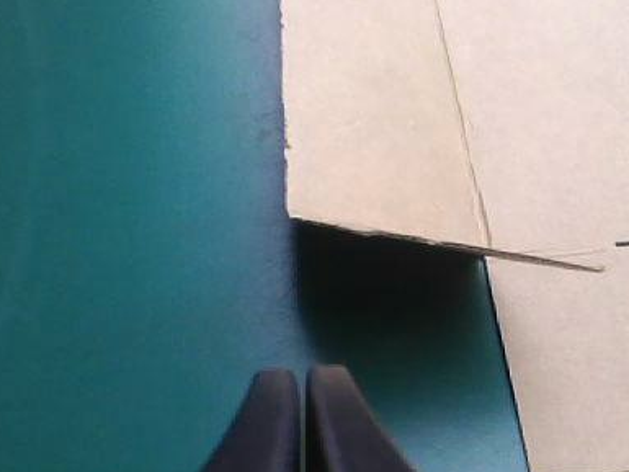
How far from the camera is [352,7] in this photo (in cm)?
47.1

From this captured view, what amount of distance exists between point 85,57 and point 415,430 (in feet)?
0.940

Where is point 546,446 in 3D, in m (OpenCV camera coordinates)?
(0.091, 0.082, 0.323)

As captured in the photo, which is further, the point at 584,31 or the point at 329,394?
the point at 584,31

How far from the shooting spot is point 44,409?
342 mm

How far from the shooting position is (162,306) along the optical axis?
368 mm

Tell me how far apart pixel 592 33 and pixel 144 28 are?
0.258 meters

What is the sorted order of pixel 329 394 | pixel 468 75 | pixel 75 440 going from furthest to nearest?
pixel 468 75 > pixel 75 440 > pixel 329 394

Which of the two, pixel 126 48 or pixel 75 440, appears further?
pixel 126 48

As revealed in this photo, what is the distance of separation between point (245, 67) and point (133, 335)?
175 millimetres

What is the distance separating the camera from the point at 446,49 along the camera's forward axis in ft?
1.494

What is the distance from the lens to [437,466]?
1.052 feet

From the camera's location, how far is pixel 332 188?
35.2 centimetres

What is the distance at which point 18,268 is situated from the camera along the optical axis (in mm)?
383

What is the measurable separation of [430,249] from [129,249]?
143 millimetres

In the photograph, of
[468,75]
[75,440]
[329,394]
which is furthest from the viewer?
[468,75]

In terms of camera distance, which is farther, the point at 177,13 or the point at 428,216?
the point at 177,13

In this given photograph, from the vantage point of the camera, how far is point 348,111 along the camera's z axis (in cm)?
40.1

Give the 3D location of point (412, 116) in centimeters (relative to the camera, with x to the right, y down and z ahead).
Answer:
(5.1, -6.2, 41.7)

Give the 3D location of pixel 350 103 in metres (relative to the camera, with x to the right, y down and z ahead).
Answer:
(0.018, -0.067, 0.407)

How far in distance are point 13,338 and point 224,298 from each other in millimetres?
95

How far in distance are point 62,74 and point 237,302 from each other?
0.620 feet

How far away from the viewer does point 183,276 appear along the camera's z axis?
0.376 m
